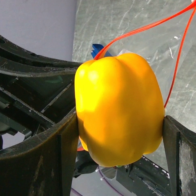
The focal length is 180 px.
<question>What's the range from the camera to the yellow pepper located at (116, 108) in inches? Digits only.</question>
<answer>4.4</answer>
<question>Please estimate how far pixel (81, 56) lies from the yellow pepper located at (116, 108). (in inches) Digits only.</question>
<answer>21.3</answer>
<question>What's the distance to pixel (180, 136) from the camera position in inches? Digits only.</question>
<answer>3.5</answer>
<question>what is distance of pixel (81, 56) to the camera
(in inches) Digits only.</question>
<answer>24.7</answer>
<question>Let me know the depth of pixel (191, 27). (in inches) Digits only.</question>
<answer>12.5</answer>
